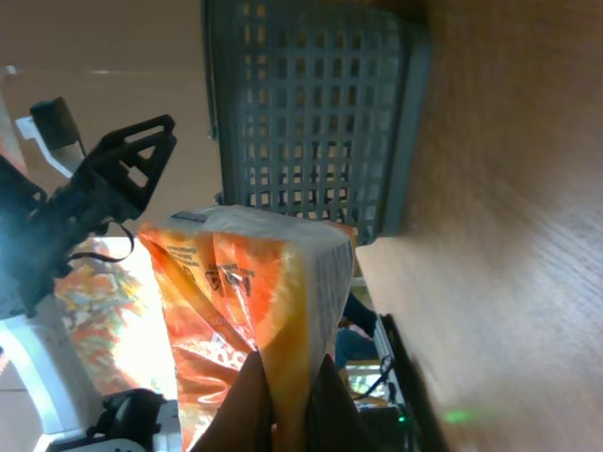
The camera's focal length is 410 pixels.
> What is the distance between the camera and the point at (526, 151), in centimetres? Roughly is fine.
34 cm
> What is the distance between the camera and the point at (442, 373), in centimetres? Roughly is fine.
51 cm
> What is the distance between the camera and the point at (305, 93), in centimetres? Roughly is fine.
52 cm
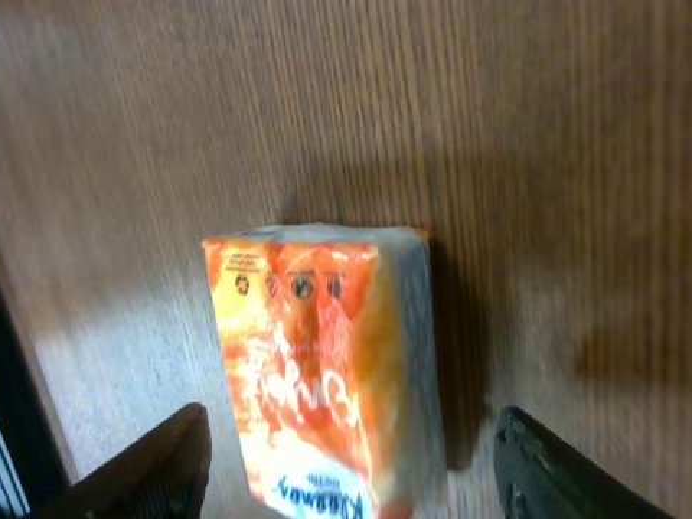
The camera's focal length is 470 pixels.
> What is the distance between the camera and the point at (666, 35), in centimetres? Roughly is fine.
8 cm
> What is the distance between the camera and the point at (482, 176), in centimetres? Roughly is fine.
10 cm
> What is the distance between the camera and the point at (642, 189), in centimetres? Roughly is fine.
9 cm
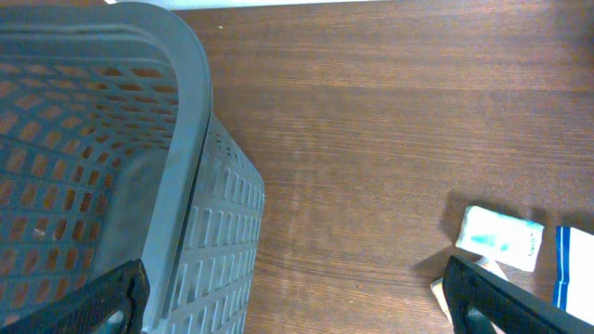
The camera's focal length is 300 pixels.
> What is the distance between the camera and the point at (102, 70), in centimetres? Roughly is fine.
24 cm
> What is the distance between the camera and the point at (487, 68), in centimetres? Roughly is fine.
41 cm
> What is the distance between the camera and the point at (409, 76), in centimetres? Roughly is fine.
43 cm
